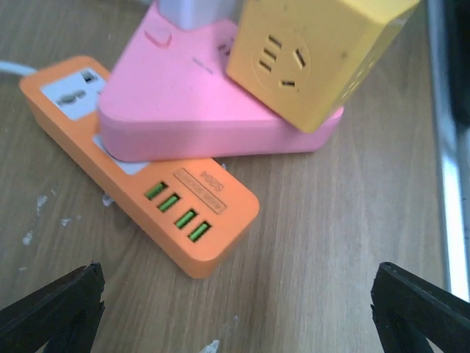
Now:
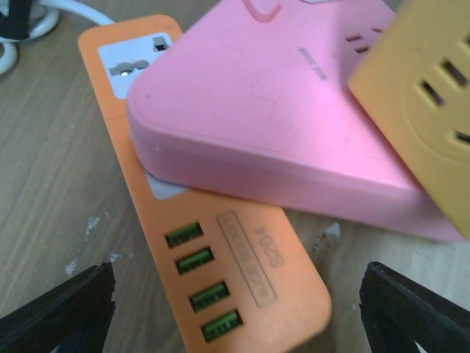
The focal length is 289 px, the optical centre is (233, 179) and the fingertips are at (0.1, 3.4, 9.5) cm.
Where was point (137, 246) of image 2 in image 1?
[83, 209]
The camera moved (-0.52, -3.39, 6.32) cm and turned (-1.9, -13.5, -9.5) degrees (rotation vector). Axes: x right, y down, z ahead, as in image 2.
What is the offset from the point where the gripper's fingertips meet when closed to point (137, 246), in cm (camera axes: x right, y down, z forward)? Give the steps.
Match in image 1: (83, 209)
Lens distortion: small
Without the rotation = (83, 209) rotated by (1.9, 13.5, 9.5) degrees = (159, 180)
Parallax in y = 180 − 246 = -66 px
Pixels from centre = 180 − 179 = 1 px
Depth = (focal length × move down − pixels from centre × move ahead) / parallax = (289 × (-3.39) − 1 × 6.32) / (-66) = (-979.71 − 6.32) / (-66) = -986.03 / (-66) = 14.9 cm
Right of the camera = (x − centre x) × depth / focal length = (137 − 233) × 14.9 / 289 = -4.9 cm
Down from the camera = (y − centre y) × depth / focal length = (246 − 179) × 14.9 / 289 = 3.5 cm
From the fingertips = (right, down, depth) − fingertips = (-4.9, 3.5, 14.9) − (0.1, 3.4, 9.5) = (-5.0, 0.1, 5.4) cm
Between the fingers? no
